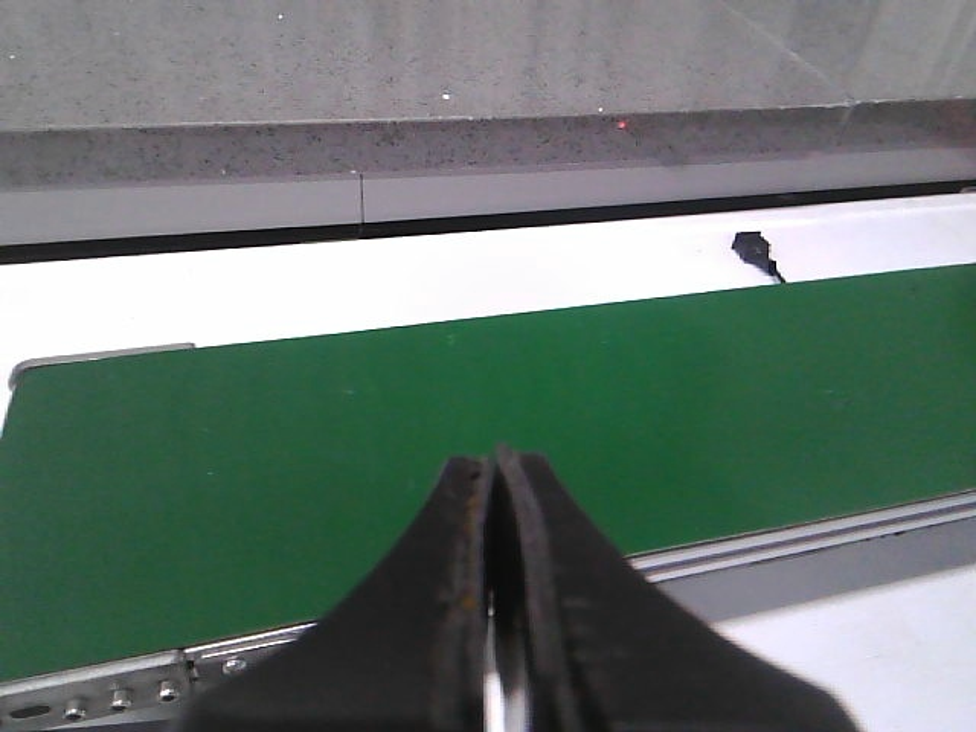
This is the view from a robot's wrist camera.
Looking down the gripper's axis, the fingertips are behind the green conveyor belt by 16.9cm.
Compared with the jaws, the green conveyor belt is off to the left.
